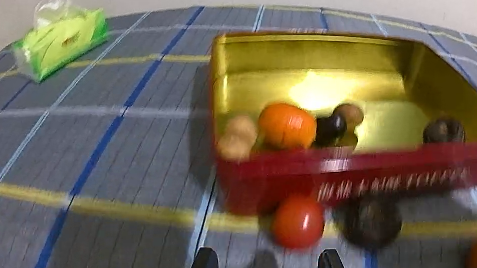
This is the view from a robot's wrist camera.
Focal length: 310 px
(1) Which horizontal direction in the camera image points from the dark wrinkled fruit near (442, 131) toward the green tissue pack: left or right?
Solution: Left.
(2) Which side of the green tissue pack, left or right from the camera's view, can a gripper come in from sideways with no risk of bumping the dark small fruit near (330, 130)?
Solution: Left.
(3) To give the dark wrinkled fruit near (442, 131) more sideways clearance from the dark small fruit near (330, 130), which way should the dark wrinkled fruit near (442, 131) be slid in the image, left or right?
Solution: Right.
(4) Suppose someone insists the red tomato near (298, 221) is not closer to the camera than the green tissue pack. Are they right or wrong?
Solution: Wrong.
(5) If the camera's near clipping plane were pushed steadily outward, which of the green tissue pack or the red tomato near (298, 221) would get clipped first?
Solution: The red tomato.
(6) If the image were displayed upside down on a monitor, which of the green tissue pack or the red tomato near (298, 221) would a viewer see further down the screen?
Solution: The green tissue pack.
